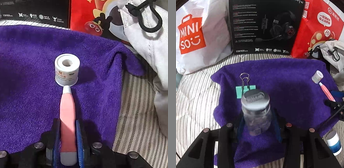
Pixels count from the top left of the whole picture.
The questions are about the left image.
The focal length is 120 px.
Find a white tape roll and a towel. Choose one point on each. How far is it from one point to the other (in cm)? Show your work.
White tape roll: at (67, 70), depth ≈ 12.7 cm
Towel: at (7, 86), depth ≈ 15.0 cm
Gap in the image plane ≈ 8.4 cm
Depth gap = 15.0 - 12.7 = 2.3 cm
Straight-line distance = √(gap in the image plane² + depth gap²) = √(8.4² + 2.3²) = 8.7 cm
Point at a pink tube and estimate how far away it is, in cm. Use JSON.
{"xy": [67, 115], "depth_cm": 12.2}
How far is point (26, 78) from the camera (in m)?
0.157
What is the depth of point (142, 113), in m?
0.140
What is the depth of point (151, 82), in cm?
16.4
